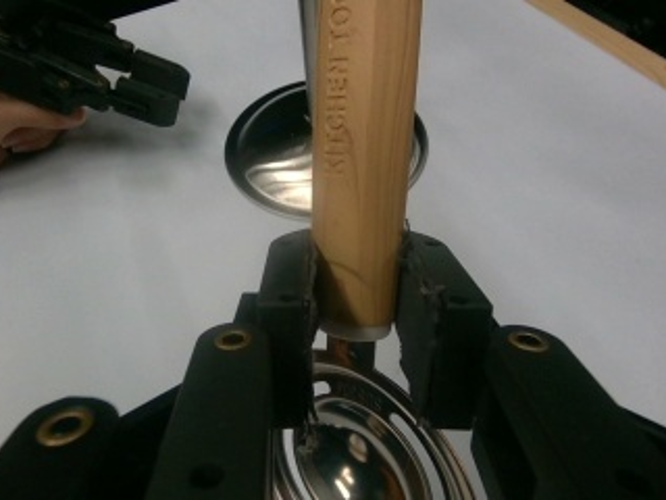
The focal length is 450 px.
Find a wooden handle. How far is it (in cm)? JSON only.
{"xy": [369, 28], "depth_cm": 8.7}
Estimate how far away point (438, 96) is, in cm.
35.5
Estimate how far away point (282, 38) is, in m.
0.42
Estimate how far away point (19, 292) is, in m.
0.28
